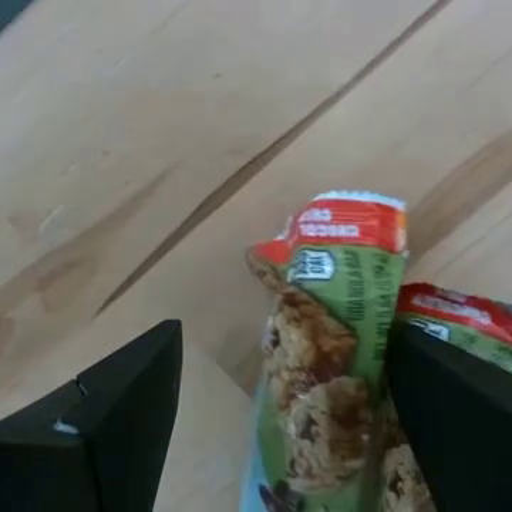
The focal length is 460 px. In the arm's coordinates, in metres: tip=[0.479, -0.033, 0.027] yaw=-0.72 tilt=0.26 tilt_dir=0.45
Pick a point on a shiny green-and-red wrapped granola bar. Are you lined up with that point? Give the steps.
Shiny green-and-red wrapped granola bar: pixel (332, 361)
Spot straight below the gripper: (285, 340)
Gap right in the picture ≈ 0.006 m
Gap up in the picture ≈ 0.000 m
Picture right, in the arm's axes = (cos(yaw), sin(yaw)) = (cos(-0.72), sin(-0.72)) = (0.752, -0.659)
Picture up, in the arm's axes = (-sin(yaw), cos(yaw)) = (0.659, 0.752)
Move = gap right × picture right + gap up × picture up = 0.006 × (0.752, -0.659) + 0.000 × (0.659, 0.752) = (0.005, -0.004) m
Goal = tip + move = (0.479, -0.033) + (0.005, -0.004) = (0.484, -0.037) m
Length of the move = √(0.005² + (-0.004)²) = 0.006 m
Lined up (within 0.02 m)? 0.006 < 0.02, so yes
